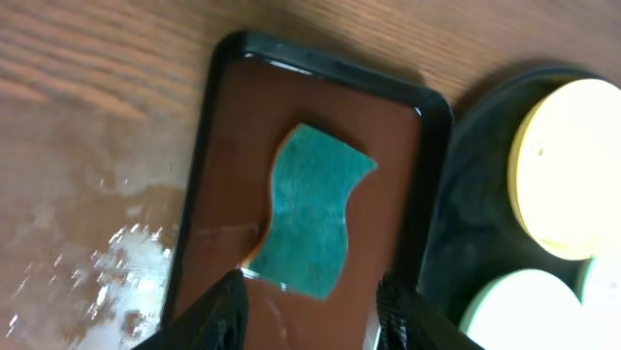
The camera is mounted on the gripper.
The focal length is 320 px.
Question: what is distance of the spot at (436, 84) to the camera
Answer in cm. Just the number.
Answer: 29.2

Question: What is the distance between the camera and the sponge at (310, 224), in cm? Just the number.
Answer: 23.5

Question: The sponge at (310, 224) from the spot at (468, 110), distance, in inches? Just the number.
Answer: 7.4

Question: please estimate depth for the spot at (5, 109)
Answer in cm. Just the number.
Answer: 19.6

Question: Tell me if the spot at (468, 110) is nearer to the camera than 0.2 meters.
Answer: No

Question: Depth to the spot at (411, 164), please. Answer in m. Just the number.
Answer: 0.279

